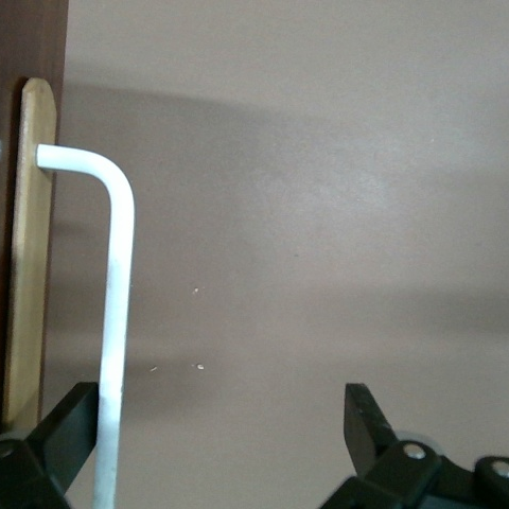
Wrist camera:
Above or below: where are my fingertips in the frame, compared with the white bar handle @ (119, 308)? below
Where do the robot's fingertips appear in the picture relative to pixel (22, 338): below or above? below
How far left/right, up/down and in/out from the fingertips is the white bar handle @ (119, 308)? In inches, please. left 1.2, up 2.0, back 1.3
